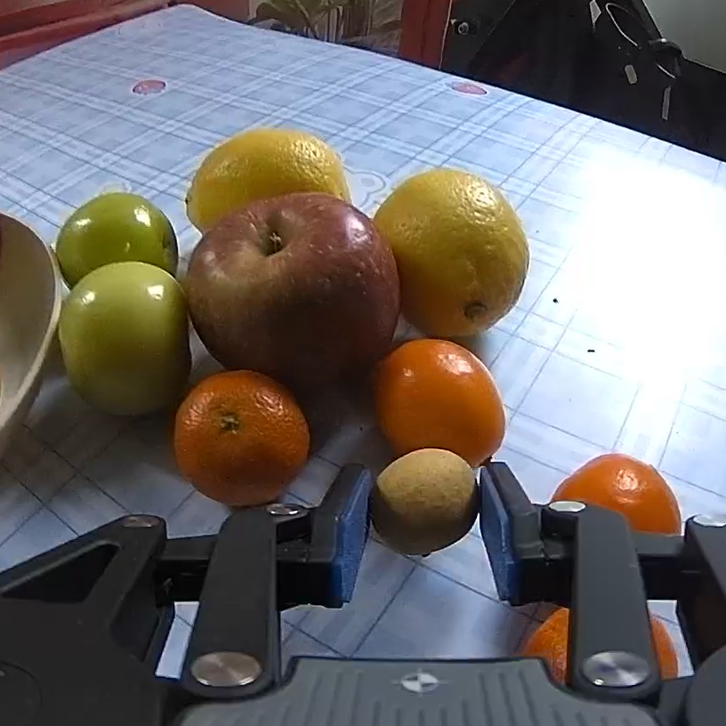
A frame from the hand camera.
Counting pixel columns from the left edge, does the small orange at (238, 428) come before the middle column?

Yes.

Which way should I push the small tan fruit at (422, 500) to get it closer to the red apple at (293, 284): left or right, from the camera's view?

Left.

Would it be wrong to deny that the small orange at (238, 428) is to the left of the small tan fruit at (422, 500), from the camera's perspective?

Yes.

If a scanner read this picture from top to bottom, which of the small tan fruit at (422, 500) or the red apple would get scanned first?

The red apple.

